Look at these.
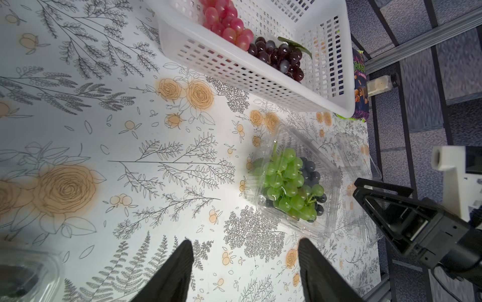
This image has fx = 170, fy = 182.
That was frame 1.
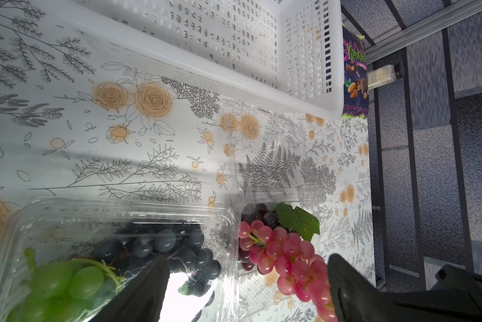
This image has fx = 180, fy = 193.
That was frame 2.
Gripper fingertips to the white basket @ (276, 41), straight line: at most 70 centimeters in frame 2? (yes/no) yes
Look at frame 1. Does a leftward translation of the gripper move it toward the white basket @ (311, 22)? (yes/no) no
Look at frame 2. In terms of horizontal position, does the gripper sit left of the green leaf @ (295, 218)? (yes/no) yes
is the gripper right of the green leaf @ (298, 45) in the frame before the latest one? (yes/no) no
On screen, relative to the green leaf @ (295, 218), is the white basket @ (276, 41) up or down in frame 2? up
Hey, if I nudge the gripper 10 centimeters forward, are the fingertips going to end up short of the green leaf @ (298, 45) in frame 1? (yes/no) yes
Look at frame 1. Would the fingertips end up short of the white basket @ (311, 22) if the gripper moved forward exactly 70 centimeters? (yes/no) no
